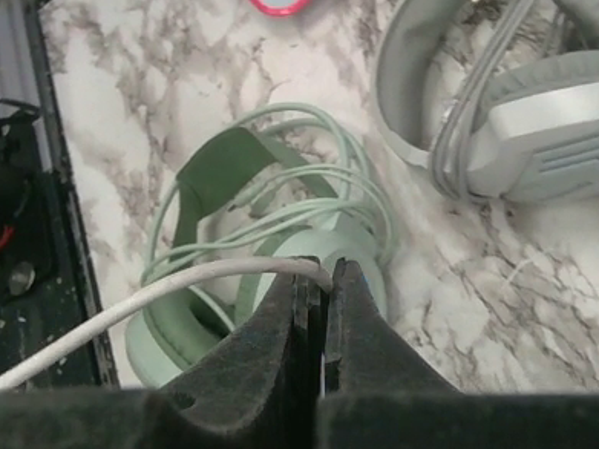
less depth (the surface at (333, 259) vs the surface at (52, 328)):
the surface at (333, 259)
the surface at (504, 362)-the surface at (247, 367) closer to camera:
the surface at (247, 367)
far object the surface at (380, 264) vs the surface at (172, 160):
the surface at (172, 160)
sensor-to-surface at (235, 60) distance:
57.1 centimetres
